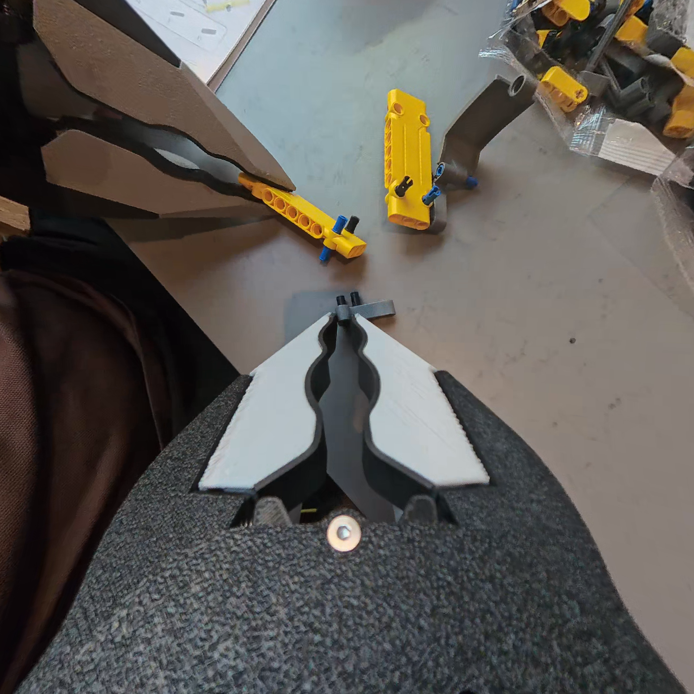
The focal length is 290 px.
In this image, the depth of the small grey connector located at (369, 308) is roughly 15.6cm.
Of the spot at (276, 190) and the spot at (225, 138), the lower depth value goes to the spot at (225, 138).
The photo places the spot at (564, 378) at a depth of 15.2cm.
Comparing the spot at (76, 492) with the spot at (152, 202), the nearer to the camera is the spot at (152, 202).
